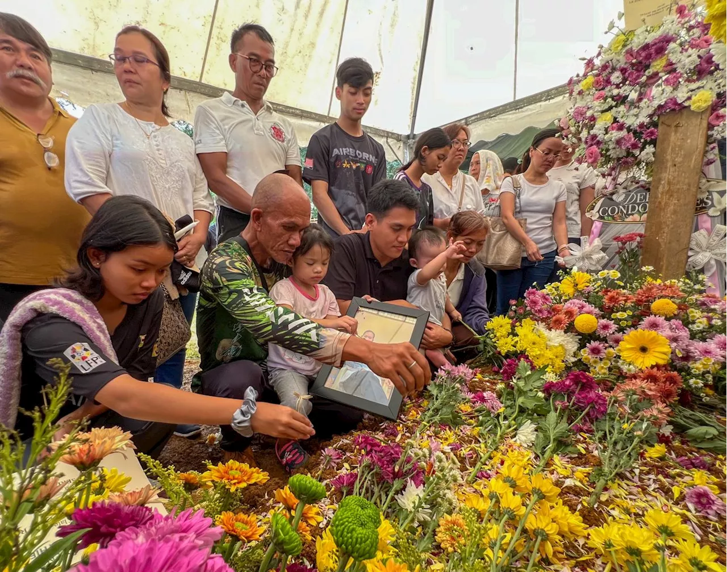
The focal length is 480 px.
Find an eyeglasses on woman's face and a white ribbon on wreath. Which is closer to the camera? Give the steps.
Eyeglasses on woman's face: at (131, 59), depth: about 158.4 cm
White ribbon on wreath: at (585, 256), depth: about 195.8 cm
Compare the depths: 158.4 < 195.8
Answer: eyeglasses on woman's face
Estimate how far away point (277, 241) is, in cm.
148.2
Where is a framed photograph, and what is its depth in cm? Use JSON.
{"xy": [358, 374], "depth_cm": 136.3}
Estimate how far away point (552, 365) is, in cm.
145.0
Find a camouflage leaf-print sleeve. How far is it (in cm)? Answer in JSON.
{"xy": [264, 311], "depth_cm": 131.5}
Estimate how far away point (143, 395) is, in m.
0.987
